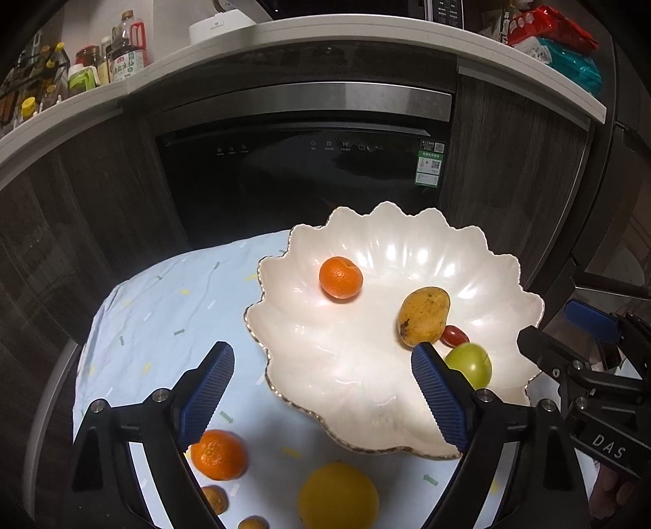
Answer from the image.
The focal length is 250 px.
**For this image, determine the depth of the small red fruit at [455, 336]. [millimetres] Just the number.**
213

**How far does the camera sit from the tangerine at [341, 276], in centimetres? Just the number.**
25.1

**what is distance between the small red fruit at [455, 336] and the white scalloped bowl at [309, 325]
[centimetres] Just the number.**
14.6

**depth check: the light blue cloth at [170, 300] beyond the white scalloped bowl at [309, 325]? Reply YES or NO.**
YES

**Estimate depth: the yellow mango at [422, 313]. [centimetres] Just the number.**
21.3

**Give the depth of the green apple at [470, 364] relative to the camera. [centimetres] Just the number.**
15.7

